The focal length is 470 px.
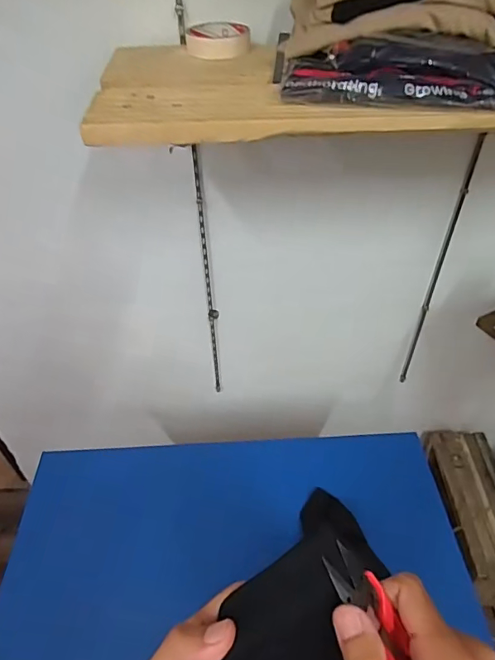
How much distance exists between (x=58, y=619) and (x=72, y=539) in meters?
0.111

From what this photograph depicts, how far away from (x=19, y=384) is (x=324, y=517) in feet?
2.923

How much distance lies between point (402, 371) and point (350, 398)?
0.182 m

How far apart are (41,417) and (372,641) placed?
4.068 ft

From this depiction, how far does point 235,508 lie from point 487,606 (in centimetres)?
90.4

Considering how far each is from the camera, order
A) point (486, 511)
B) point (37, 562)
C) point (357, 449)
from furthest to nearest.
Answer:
point (486, 511) > point (357, 449) > point (37, 562)

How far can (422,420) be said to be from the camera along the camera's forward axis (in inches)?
56.31

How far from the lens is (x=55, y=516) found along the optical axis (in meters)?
0.759

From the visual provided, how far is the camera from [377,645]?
0.235m

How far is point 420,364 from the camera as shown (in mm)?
1377

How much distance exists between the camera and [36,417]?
1300 millimetres

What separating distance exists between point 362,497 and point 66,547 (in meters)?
0.529

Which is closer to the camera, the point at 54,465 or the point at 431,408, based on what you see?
the point at 54,465

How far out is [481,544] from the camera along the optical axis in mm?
1183

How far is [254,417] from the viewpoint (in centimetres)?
145.7

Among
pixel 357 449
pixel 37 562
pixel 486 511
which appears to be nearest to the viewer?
pixel 37 562

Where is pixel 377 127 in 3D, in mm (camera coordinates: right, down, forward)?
(135, -210, 485)

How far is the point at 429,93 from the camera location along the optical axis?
1.557 ft

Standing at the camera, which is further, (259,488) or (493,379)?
(493,379)

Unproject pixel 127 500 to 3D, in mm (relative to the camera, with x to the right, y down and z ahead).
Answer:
(-216, 309, 846)

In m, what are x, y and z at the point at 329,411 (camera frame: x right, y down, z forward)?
(0.249, 0.247, 1.415)

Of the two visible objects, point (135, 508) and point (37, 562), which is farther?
point (135, 508)

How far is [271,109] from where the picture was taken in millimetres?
502
